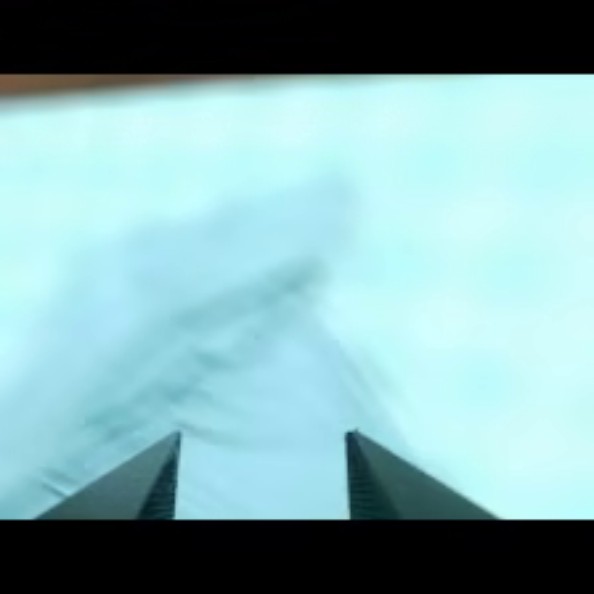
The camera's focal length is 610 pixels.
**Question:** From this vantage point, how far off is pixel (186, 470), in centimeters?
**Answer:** I'd estimate 47.5 centimeters.

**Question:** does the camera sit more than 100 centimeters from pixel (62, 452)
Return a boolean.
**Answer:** False

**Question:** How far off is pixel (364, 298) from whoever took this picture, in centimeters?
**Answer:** Depth: 42.4 centimeters.

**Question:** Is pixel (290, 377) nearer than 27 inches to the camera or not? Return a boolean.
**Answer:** True

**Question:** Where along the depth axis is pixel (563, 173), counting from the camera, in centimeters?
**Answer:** Pixel (563, 173) sits about 37.7 centimeters away.

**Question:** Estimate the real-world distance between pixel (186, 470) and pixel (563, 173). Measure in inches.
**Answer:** Somewhere around 13.2 inches.

